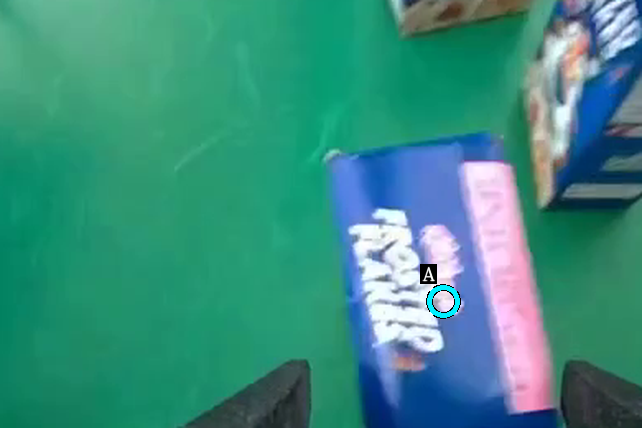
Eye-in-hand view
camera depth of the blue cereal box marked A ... 4.3 inches
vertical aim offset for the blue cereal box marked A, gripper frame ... 0.6 inches up
